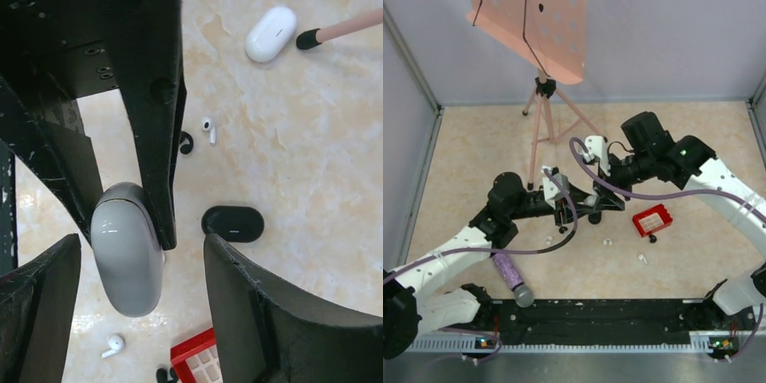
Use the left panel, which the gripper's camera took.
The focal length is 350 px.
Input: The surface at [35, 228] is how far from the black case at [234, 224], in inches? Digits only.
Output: 9
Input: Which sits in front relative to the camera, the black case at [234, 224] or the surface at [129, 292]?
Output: surface at [129, 292]
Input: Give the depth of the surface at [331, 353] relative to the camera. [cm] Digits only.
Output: 5
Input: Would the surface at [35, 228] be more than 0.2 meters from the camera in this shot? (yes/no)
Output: Yes
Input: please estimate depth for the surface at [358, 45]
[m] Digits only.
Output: 0.42
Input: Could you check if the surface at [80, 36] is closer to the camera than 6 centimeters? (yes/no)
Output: No
